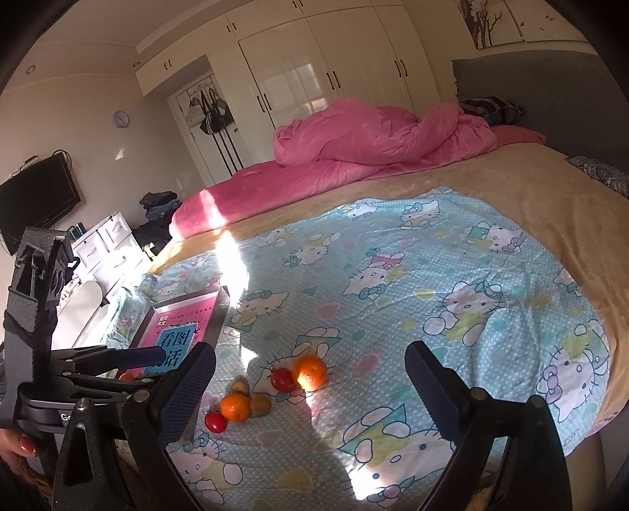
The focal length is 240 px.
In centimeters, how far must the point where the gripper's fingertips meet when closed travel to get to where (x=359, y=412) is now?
14.0

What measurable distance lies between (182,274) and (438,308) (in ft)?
2.160

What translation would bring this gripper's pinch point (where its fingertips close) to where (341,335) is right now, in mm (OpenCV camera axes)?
(38, 44, 184)

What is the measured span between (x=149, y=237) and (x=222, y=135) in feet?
6.791

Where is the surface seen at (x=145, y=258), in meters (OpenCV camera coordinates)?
(-1.280, -0.131, 1.540)

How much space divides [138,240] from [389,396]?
6.616ft

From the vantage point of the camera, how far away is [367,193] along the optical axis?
0.679m

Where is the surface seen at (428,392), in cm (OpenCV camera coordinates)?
(4.7, 4.7, 8.0)

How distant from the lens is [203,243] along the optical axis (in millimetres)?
808

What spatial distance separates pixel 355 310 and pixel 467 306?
0.161 m

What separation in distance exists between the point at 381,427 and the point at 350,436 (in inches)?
1.23

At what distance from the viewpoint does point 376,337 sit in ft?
0.948

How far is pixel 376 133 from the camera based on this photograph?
2.005 feet

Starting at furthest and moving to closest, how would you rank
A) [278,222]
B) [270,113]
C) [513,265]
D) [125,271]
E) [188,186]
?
[188,186]
[270,113]
[125,271]
[278,222]
[513,265]

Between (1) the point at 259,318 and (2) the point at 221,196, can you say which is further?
(2) the point at 221,196

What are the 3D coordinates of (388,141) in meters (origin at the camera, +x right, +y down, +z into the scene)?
(0.212, -0.372, 0.573)

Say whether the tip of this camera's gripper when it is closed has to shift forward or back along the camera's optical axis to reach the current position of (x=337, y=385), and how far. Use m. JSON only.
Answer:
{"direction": "forward", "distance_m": 0.126}

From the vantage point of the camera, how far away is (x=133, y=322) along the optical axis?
52.3cm

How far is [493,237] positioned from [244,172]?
1432 mm

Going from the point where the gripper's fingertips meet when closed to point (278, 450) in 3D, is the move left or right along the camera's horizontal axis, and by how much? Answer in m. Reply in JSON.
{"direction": "left", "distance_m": 0.037}

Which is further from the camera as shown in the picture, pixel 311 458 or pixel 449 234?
pixel 449 234

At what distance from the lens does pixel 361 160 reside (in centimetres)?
70.2

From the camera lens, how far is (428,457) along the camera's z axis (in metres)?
0.154

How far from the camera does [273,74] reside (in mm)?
1918

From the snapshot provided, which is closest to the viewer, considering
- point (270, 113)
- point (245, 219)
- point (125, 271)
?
point (245, 219)

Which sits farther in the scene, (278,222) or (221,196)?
(221,196)

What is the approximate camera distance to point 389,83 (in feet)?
6.368
